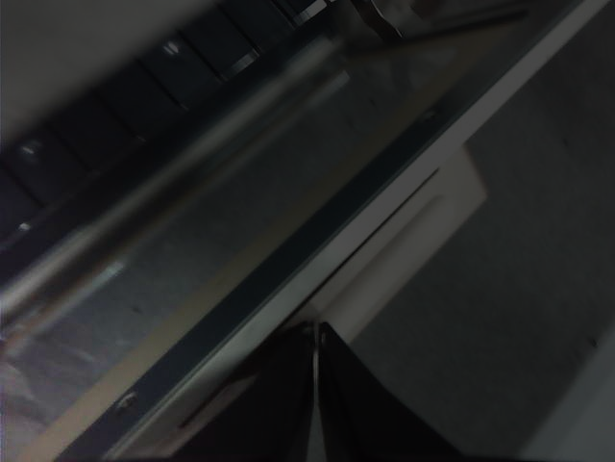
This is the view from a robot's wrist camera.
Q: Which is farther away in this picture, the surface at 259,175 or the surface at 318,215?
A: the surface at 259,175
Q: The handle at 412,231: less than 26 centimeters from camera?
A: yes
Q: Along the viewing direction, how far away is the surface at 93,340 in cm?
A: ~26.4 centimeters
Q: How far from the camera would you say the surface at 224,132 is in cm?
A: ~27.5 centimeters
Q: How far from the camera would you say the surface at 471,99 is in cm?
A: ~10.1 centimeters
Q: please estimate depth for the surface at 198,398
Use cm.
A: ~9.3 centimeters
